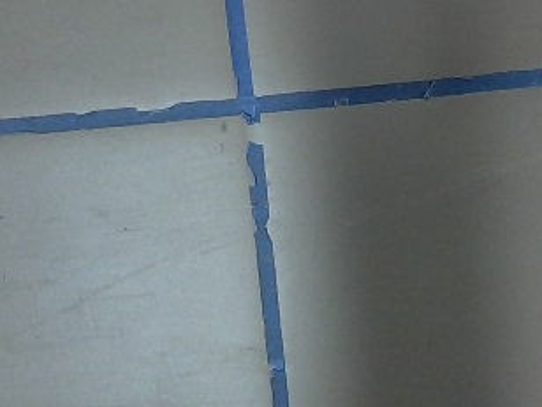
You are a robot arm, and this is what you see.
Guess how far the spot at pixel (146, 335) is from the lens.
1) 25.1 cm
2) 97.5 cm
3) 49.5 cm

3

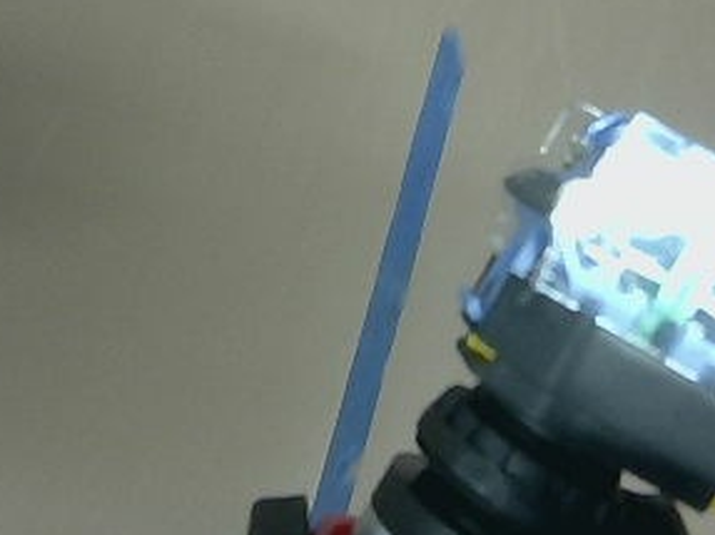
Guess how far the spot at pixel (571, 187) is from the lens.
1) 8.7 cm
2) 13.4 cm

2

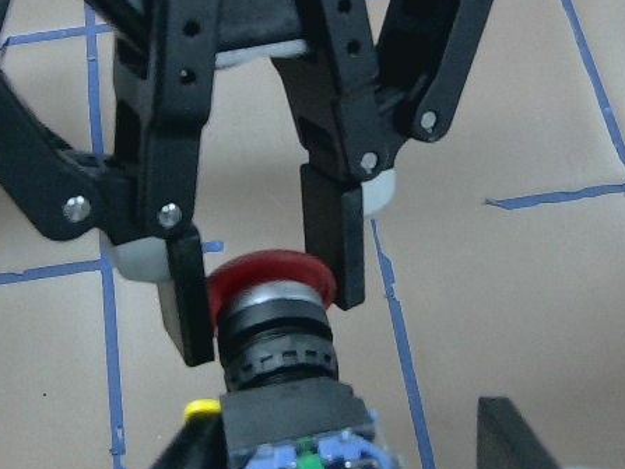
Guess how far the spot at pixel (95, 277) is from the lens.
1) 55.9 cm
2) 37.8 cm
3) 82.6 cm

1

